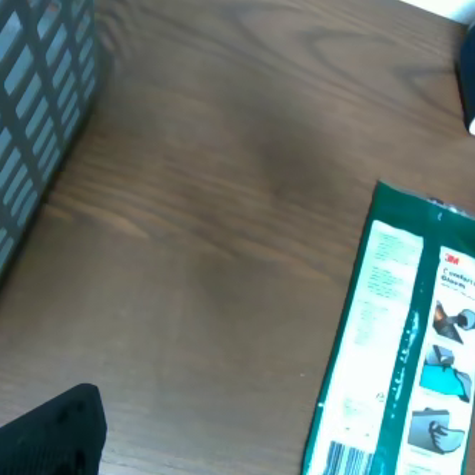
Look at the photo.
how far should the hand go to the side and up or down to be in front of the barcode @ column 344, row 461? right: 0.031 m, down: 0.239 m
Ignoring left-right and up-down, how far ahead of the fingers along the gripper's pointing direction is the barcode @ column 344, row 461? 0.182 m
